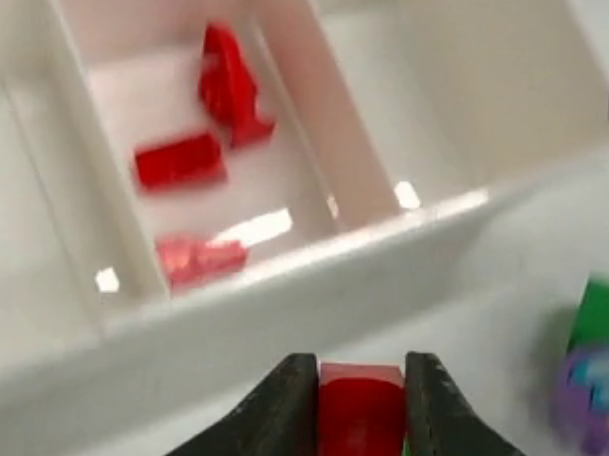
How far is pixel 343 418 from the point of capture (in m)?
0.134

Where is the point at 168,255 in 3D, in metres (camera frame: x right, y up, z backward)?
(-0.050, -0.011, -0.305)

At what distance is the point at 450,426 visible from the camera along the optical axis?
10.2 cm

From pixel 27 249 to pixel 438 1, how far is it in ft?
0.676

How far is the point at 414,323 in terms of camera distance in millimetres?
336

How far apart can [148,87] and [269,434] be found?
260 mm

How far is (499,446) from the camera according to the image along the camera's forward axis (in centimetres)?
9.4

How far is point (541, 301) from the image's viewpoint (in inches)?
13.86

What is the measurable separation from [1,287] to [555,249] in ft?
0.778

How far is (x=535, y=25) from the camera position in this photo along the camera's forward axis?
0.309m

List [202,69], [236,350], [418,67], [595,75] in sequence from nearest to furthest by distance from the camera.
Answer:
1. [595,75]
2. [236,350]
3. [202,69]
4. [418,67]

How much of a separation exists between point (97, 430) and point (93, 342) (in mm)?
95

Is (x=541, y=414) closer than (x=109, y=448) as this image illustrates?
No

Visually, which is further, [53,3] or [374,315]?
[374,315]

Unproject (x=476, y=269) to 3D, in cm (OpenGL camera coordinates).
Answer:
(7.8, -1.9, -35.1)

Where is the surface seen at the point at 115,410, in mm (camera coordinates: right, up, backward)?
(-70, -69, -301)

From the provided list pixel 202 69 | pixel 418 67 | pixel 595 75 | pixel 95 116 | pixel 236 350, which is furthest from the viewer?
pixel 418 67

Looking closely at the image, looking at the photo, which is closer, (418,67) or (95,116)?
(95,116)

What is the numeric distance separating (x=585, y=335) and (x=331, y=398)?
0.219 metres

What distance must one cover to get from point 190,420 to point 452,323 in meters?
0.118

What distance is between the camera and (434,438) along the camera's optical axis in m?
0.098

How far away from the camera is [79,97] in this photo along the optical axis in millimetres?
288

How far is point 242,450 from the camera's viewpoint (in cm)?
9.5
